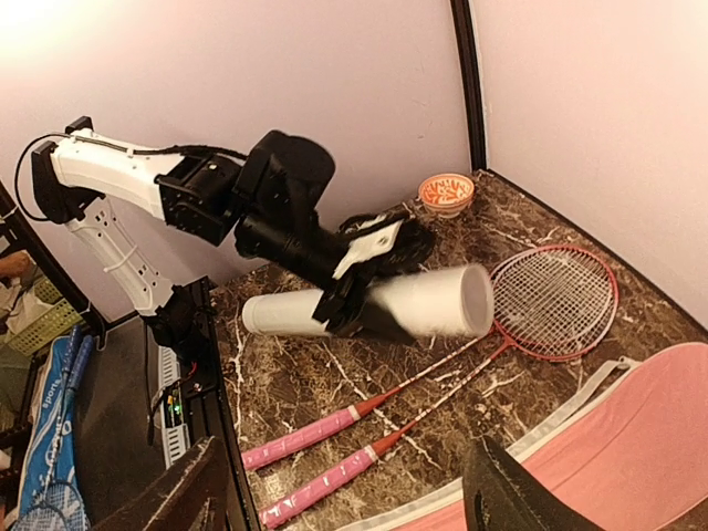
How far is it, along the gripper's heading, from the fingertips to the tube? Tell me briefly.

Something like 225 millimetres.

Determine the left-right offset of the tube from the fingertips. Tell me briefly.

Maybe 88 millimetres to the right.

